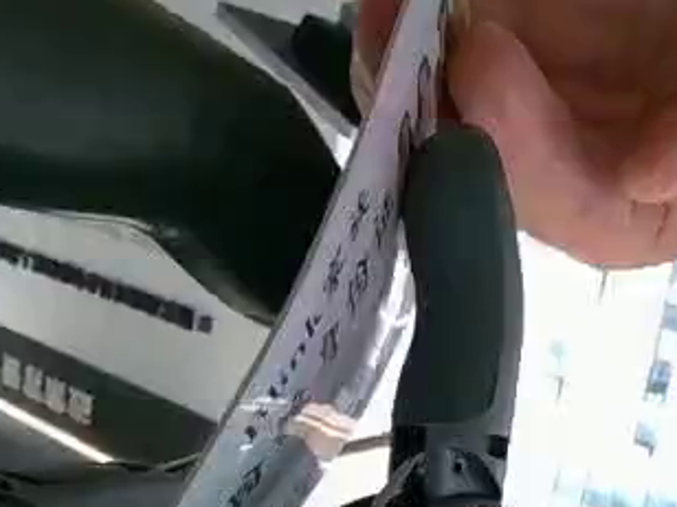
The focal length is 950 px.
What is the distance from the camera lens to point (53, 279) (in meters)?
3.95

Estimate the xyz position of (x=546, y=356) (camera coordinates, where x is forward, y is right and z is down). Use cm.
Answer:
(378.1, 84.3, 42.0)

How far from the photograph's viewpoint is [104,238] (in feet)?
12.33

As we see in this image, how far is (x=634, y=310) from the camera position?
3559 millimetres

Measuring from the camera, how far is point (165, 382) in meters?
3.56

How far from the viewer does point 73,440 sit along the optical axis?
3893 millimetres

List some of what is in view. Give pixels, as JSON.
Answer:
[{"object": "card", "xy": [326, 286]}]

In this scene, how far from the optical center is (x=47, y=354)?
3989 mm

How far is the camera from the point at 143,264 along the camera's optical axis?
11.899 feet

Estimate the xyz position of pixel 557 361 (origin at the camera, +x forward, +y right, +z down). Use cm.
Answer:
(375.2, 88.2, 43.5)

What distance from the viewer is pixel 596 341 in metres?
3.65
